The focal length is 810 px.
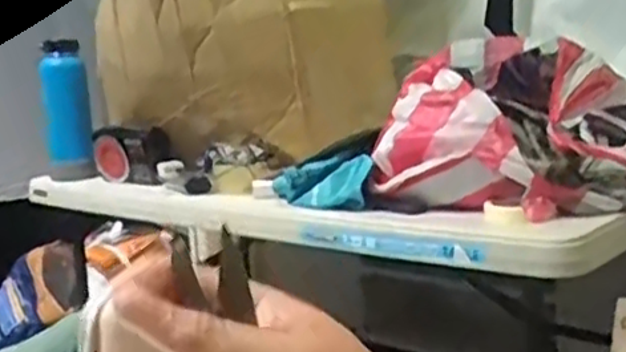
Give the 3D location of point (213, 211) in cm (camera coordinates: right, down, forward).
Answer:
(-16.9, 6.1, 138.2)

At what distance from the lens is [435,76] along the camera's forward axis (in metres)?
1.166

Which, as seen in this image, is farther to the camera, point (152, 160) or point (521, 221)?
point (152, 160)

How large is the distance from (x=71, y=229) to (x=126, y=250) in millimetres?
291

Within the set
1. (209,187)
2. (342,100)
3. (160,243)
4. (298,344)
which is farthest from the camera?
(160,243)

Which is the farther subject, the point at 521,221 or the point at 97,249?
the point at 97,249

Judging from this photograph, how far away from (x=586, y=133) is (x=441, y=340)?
0.783 meters

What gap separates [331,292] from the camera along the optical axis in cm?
187.9

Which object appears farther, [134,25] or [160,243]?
[160,243]

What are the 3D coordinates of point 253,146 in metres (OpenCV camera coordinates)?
(-0.105, -0.051, 1.432)

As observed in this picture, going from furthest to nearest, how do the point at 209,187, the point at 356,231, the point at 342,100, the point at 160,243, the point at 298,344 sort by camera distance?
the point at 160,243 → the point at 342,100 → the point at 209,187 → the point at 356,231 → the point at 298,344

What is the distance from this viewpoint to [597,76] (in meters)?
1.090

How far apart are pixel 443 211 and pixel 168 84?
2.071ft

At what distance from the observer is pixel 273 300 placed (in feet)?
0.928

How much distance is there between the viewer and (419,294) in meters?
1.719

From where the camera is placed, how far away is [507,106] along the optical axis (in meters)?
1.107

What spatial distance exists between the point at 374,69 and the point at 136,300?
56.95 inches

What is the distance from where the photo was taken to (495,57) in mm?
1209

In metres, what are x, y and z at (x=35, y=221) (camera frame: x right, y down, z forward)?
(-0.797, 0.130, 2.353)

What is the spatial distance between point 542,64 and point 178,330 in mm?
976

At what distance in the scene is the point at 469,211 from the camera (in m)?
1.075

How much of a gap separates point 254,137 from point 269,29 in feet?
0.625

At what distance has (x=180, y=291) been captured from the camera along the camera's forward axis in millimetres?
272
